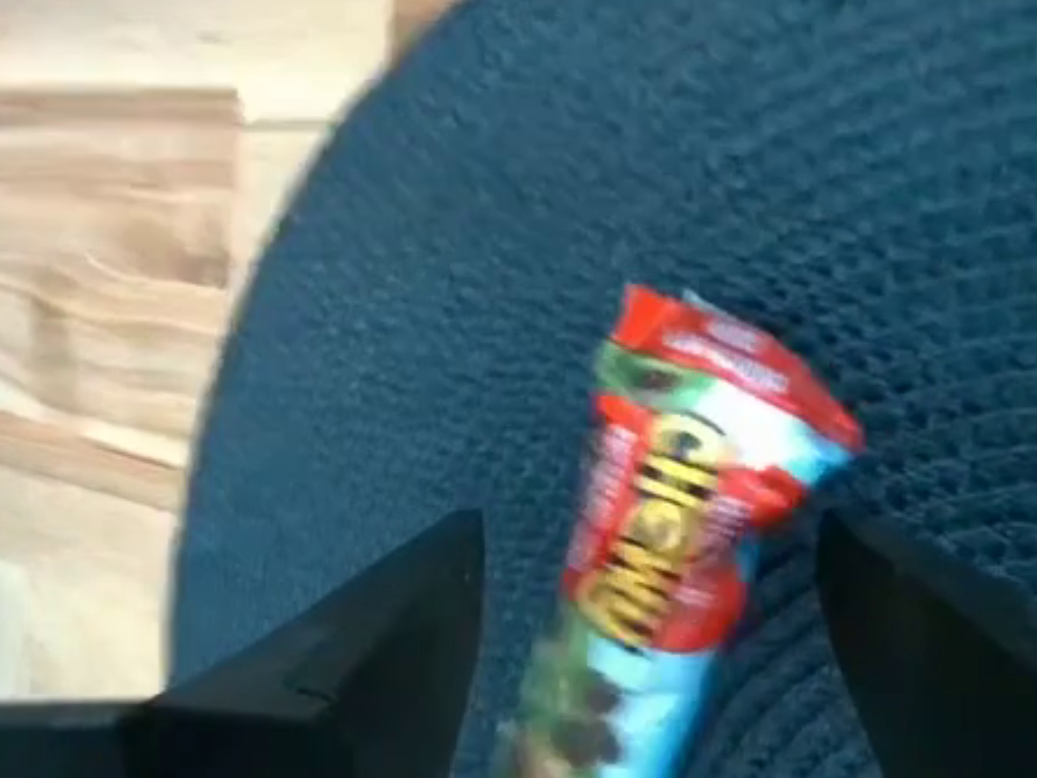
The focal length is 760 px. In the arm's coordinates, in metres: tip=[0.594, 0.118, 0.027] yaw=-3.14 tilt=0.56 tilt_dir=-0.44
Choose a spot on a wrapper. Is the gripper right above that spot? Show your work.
Wrapper: pixel (725, 432)
Where the gripper would land: (653, 533)
Gap right in the picture ≈ 0.012 m
Gap up in the picture ≈ 0.017 m
Picture right, in the arm's axes = (cos(yaw), sin(yaw)) = (cos(-3.14), sin(-3.14)) = (-1.000, -0.002)
Picture up, in the arm's axes = (-sin(yaw), cos(yaw)) = (0.002, -1.000)
Move = gap right · picture right + gap up · picture up = 0.012 · (-1.000, -0.002) + 0.017 · (0.002, -1.000) = (-0.012, -0.017) m
Target = tip + move = (0.594, 0.118) + (-0.012, -0.017) = (0.582, 0.101) m
Length of the move = √((-0.012)² + (-0.017)²) = 0.021 m
Lined up (within 0.02 m)? 0.021 ≥ 0.02, so no
